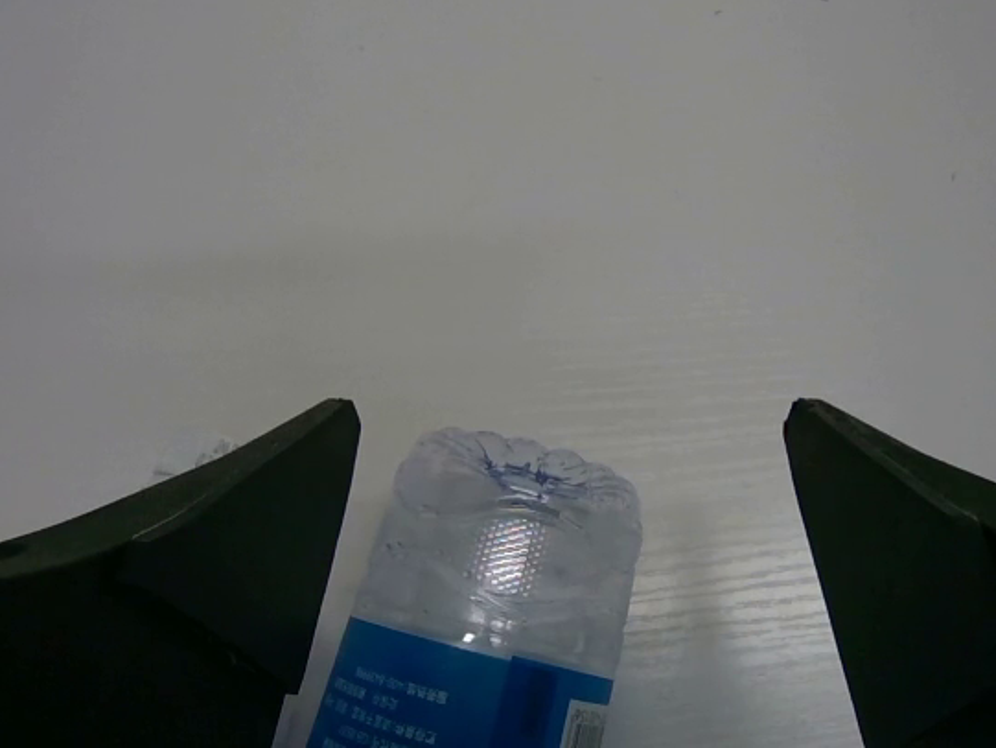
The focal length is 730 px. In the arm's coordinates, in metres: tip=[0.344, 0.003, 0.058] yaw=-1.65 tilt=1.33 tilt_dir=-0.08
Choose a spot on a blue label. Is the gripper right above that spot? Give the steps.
Blue label: at (405, 691)
Spot straight below the gripper: (574, 457)
Error right in the picture ≈ -0.032 m
Error up in the picture ≈ -0.050 m
Picture right, in the arm's axes = (cos(yaw), sin(yaw)) = (cos(-1.65), sin(-1.65)) = (-0.079, -0.997)
Picture up, in the arm's axes = (-sin(yaw), cos(yaw)) = (0.997, -0.079)
Move = error right × picture right + error up × picture up = -0.032 × (-0.079, -0.997) + (-0.050) × (0.997, -0.079) = (-0.047, 0.036) m
Target = tip + move = (0.344, 0.003) + (-0.047, 0.036) = (0.297, 0.039) m
Length of the move = √((-0.047)² + 0.036²) = 0.059 m
Lined up (within 0.02 m)? 0.059 ≥ 0.02, so no
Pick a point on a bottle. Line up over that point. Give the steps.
Bottle: at (483, 642)
Spot straight below the gripper: (574, 457)
Error right in the picture ≈ -0.018 m
Error up in the picture ≈ -0.042 m
Picture right, in the arm's axes = (cos(yaw), sin(yaw)) = (cos(-1.65), sin(-1.65)) = (-0.079, -0.997)
Picture up, in the arm's axes = (-sin(yaw), cos(yaw)) = (0.997, -0.079)
Move = error right × picture right + error up × picture up = -0.018 × (-0.079, -0.997) + (-0.042) × (0.997, -0.079) = (-0.040, 0.021) m
Target = tip + move = (0.344, 0.003) + (-0.040, 0.021) = (0.304, 0.024) m
Length of the move = √((-0.040)² + 0.021²) = 0.045 m
Lined up before the move (within 0.02 m)? 0.045 ≥ 0.02, so no
